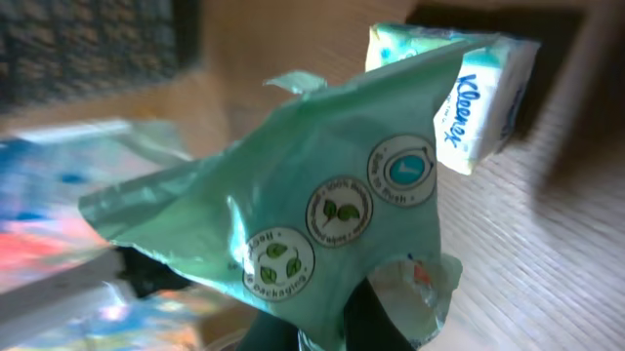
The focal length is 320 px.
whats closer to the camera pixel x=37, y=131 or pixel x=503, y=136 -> pixel x=503, y=136
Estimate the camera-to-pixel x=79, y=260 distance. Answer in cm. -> 100.0 cm
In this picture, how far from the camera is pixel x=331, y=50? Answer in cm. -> 22.9 cm
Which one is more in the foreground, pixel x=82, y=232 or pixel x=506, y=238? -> pixel x=506, y=238
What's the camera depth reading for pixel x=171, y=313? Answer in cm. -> 138.2 cm
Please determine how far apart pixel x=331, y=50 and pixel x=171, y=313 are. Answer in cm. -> 148.8 cm
